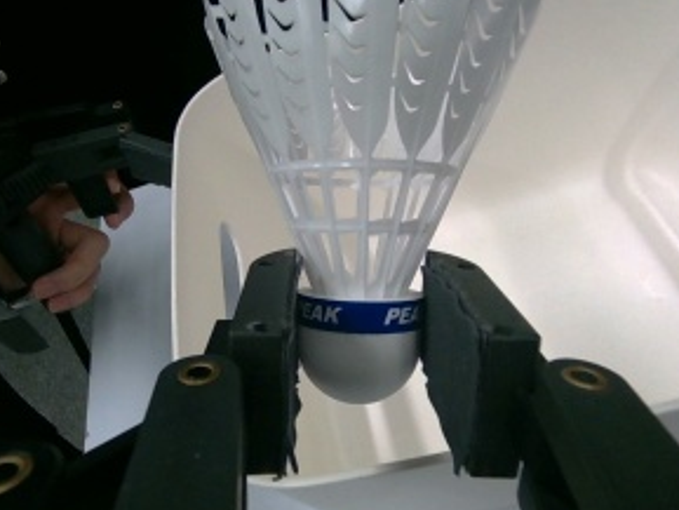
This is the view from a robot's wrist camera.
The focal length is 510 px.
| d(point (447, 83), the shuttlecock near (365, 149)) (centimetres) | 1.4 |
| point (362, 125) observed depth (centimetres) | 7.2 |
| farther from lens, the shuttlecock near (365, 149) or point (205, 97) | point (205, 97) |
